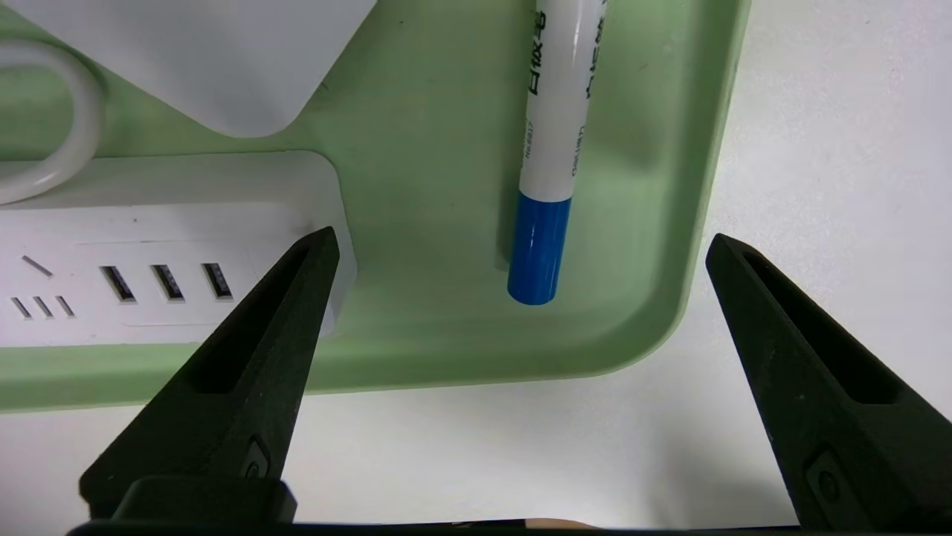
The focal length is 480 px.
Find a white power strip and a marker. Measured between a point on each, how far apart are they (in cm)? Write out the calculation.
White power strip: at (140, 248), depth ≈ 12.6 cm
Marker: at (560, 123), depth ≈ 12.3 cm
Offset across the image ≈ 11.4 cm
Depth offset = 12.6 − 12.3 = 0.3 cm
Distance = √(offset across the image² + depth offset²) = √(11.4² + 0.3²) = 11.4 cm
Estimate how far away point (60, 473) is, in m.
0.255
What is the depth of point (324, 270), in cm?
11.9
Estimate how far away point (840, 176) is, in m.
0.149
